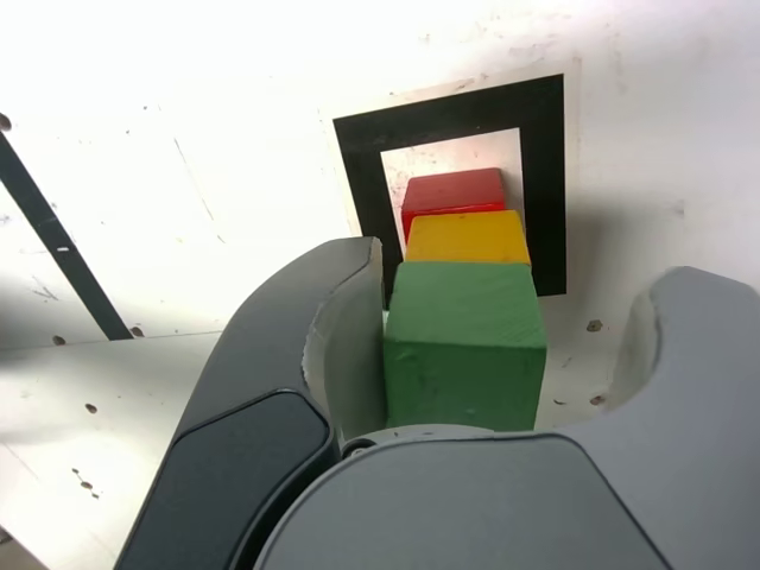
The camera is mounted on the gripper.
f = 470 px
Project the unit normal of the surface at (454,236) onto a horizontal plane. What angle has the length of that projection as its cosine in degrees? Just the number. 0
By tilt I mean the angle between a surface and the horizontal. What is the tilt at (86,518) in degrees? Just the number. 0
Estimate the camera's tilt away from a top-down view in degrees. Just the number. 34
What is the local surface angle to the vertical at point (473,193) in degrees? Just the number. 0
